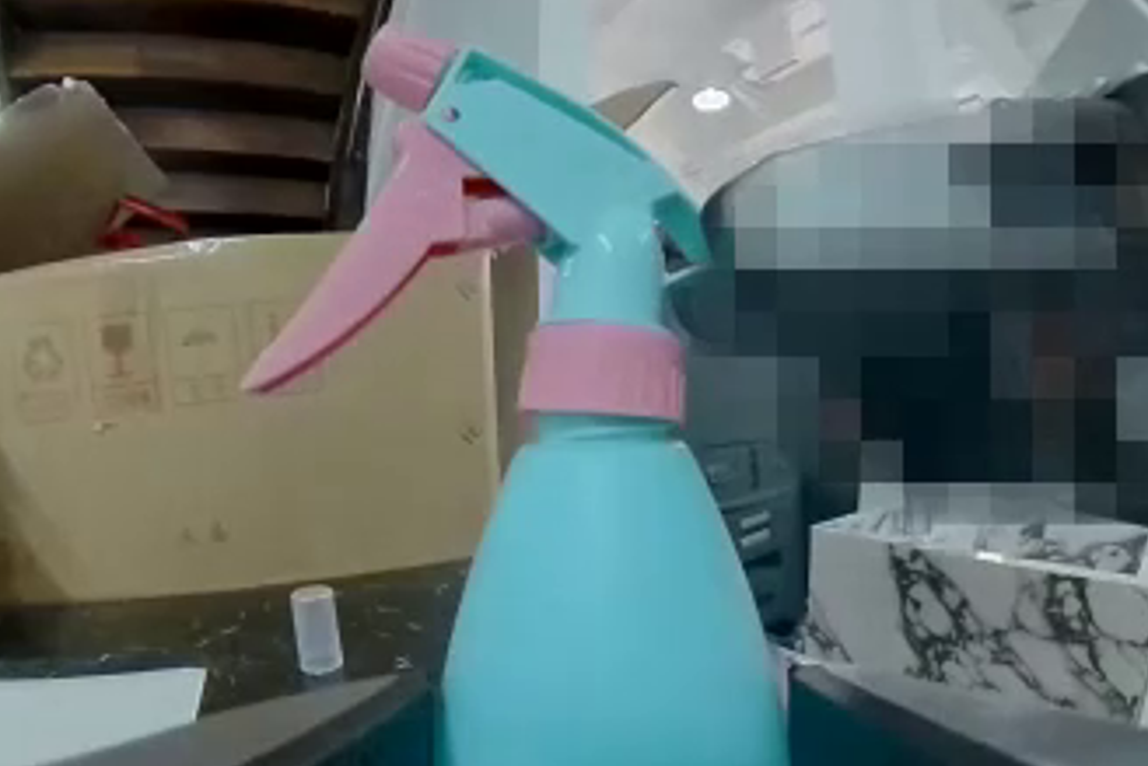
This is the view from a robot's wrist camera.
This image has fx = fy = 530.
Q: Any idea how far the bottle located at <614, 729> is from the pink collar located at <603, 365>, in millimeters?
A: 54
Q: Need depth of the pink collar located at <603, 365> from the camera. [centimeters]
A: 8.0
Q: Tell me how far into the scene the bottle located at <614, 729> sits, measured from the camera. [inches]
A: 2.7
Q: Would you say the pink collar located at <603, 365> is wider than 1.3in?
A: Nope.
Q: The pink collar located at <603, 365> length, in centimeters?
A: 2.6
